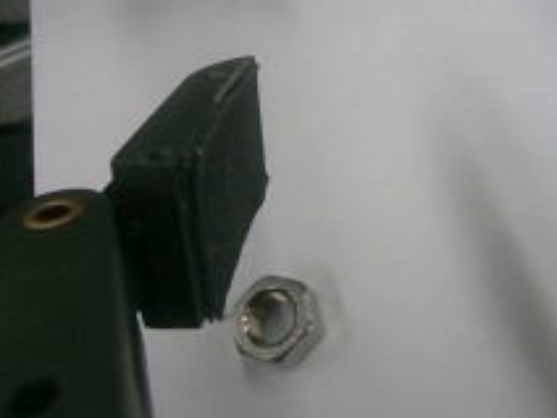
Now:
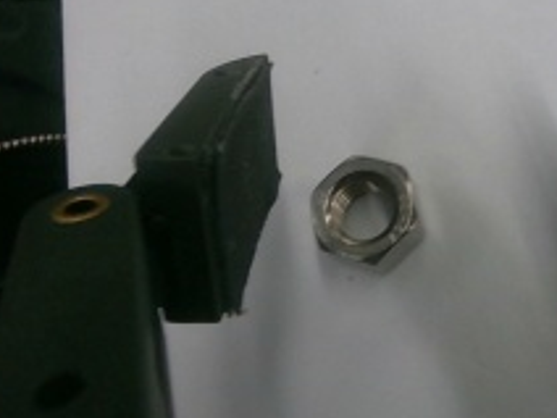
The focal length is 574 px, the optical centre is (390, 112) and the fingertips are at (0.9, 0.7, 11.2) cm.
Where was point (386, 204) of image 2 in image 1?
[292, 311]
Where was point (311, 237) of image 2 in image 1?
[233, 343]
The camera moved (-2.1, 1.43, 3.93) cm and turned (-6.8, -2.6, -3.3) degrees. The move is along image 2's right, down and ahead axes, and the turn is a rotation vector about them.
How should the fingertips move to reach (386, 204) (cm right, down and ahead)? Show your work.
In image 1: (292, 311)
Lens distortion: small
With the camera's turn undone = (292, 311) rotated by (6.8, 2.6, 3.3) degrees = (312, 231)
Parallax in x = 312 - 386 = -74 px
Pixels from centre = 312 - 390 = -78 px
Depth = (focal length * move right - pixels from centre * move ahead) / parallax = (574 * (-2.1) - (-78) * 3.93) / (-74) = (-1205.4 - (-306.54)) / (-74) = -898.86 / (-74) = 12.1 cm
Right of the camera = (x - centre x) * depth / focal length = (386 - 390) * 12.1 / 574 = -0.1 cm
Down from the camera = (y - centre y) * depth / focal length = (204 - 112) * 12.1 / 574 = 1.9 cm
From the fingertips = (right, down, depth) - fingertips = (-0.1, 1.9, 12.1) - (0.9, 0.7, 11.2) = (-1.0, 1.2, 0.9) cm
Between the fingers? maybe
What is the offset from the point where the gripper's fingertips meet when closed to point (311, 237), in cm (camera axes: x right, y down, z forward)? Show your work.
In image 1: (233, 343)
Lens distortion: small
With the camera's turn undone = (233, 343) rotated by (6.8, 2.6, 3.3) degrees = (256, 257)
Parallax in x = 256 - 311 = -55 px
Pixels from centre = 256 - 390 = -134 px
Depth = (focal length * move right - pixels from centre * move ahead) / parallax = (574 * (-2.1) - (-134) * 3.93) / (-55) = (-1205.4 - (-526.62)) / (-55) = -678.78 / (-55) = 12.3 cm
Right of the camera = (x - centre x) * depth / focal length = (311 - 390) * 12.3 / 574 = -1.7 cm
Down from the camera = (y - centre y) * depth / focal length = (237 - 112) * 12.3 / 574 = 2.7 cm
From the fingertips = (right, down, depth) - fingertips = (-1.7, 2.7, 12.3) - (0.9, 0.7, 11.2) = (-2.6, 2.0, 1.1) cm
Between the fingers? no
